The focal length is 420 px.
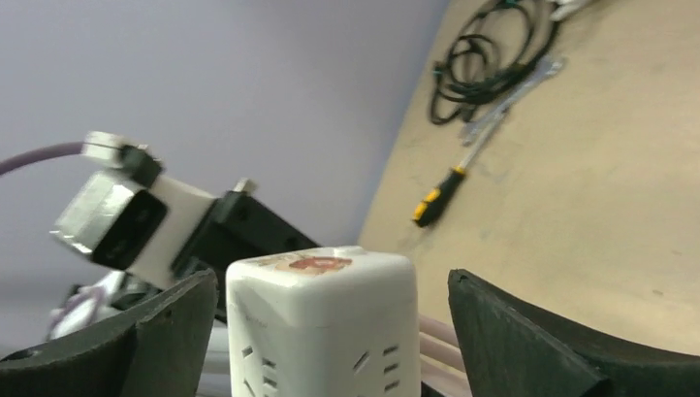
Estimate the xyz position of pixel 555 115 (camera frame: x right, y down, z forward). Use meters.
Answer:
(0.225, -0.091, 0.466)

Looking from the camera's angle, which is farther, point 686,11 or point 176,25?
point 176,25

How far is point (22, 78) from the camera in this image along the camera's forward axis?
25.17 inches

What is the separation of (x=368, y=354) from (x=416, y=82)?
77.6cm

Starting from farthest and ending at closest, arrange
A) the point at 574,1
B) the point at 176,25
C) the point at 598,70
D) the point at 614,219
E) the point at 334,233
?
the point at 334,233 > the point at 176,25 > the point at 574,1 > the point at 598,70 > the point at 614,219

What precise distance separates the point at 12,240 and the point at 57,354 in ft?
2.559

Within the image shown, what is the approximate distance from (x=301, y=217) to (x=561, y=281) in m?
0.505

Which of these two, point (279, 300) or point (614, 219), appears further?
point (614, 219)

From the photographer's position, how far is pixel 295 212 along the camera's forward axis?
31.46 inches

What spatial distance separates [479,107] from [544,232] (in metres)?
0.237

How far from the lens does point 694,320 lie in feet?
0.949

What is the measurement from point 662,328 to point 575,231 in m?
0.112

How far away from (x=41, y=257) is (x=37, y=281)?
0.139 feet

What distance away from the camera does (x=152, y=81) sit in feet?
2.285

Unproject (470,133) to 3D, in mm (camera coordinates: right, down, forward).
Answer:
(168, -90, 591)

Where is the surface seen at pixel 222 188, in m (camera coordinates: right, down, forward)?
(-0.230, -0.017, 0.754)

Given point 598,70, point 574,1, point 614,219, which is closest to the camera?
point 614,219

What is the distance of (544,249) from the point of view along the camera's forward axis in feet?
1.379

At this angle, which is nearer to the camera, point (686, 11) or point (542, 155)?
point (686, 11)

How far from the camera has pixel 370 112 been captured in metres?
0.818

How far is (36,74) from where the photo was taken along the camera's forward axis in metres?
0.644

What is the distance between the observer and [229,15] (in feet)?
2.360

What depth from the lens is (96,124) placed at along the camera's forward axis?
679mm
